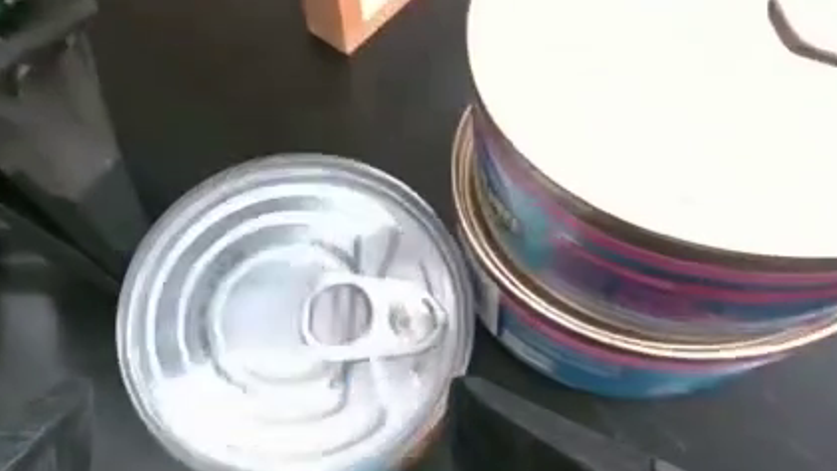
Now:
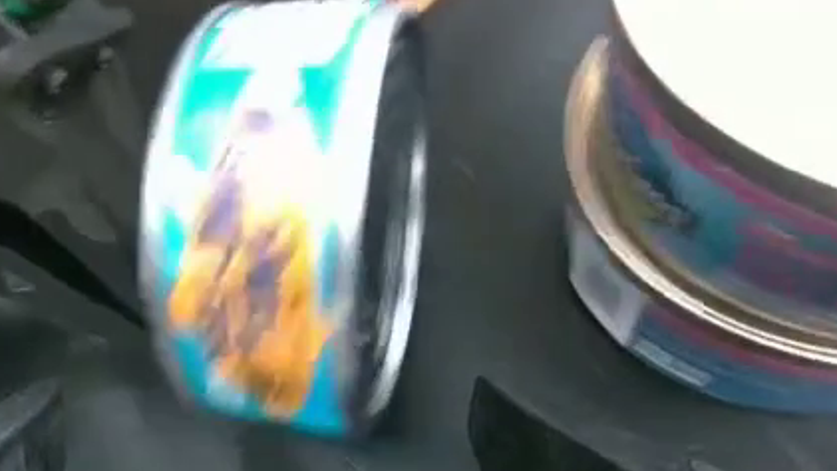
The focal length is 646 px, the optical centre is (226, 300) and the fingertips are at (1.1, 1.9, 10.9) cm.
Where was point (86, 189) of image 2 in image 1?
[49, 154]
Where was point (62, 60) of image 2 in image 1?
[29, 57]
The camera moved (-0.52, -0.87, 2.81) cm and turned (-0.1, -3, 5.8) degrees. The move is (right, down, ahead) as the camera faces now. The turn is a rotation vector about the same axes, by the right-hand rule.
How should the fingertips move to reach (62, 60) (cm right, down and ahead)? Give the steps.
Same point in image 1: (29, 57)
Lens distortion: too large to triangulate
Estimated depth ≈ 12.0 cm
Right of the camera = (x - centre x) · depth / focal length = (62 - 226) · 12.0 / 646 = -3.0 cm
Down from the camera = (y - centre y) · depth / focal length = (60 - 300) · 12.0 / 646 = -4.5 cm
From the fingertips = (right, down, depth) - fingertips = (-3.0, -4.5, 12.0) - (1.1, 1.9, 10.9) = (-4.1, -6.4, 1.1) cm
If I closed now, would that point be between the fingertips? no
